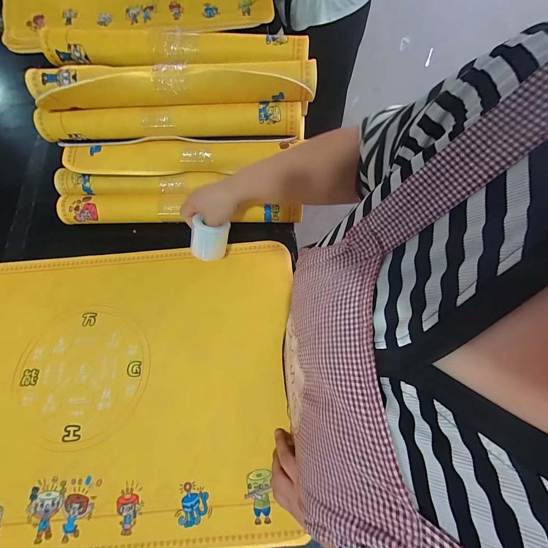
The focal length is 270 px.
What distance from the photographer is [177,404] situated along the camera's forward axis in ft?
1.565

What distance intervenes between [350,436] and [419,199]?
0.600 ft

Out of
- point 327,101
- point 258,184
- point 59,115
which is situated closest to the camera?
point 258,184

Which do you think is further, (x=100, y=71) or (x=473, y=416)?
(x=100, y=71)

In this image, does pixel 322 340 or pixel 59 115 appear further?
pixel 59 115

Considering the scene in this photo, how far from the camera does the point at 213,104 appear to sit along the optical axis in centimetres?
50.6

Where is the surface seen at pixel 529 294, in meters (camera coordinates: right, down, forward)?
(0.131, 0.010, 0.139)

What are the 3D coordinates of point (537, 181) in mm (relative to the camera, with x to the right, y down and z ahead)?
(142, -50, 146)

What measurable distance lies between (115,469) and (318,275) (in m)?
0.467

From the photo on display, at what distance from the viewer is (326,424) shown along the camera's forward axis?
8.90 inches

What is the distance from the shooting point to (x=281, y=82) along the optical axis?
1.501 ft

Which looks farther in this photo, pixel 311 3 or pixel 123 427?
pixel 311 3

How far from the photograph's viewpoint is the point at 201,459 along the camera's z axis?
43.9 cm

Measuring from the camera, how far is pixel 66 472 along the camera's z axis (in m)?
0.438

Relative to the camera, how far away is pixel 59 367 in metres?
0.494

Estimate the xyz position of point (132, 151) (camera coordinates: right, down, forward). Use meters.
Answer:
(-0.285, -0.248, 0.545)

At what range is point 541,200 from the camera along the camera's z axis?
0.142 m

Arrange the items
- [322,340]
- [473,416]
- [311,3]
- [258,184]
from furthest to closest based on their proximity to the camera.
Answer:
1. [311,3]
2. [258,184]
3. [322,340]
4. [473,416]

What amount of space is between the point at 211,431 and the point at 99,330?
284 millimetres

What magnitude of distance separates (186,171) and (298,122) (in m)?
0.249

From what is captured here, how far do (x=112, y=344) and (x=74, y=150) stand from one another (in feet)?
1.294

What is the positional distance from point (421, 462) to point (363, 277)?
0.126 m

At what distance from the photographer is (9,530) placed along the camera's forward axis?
0.414m
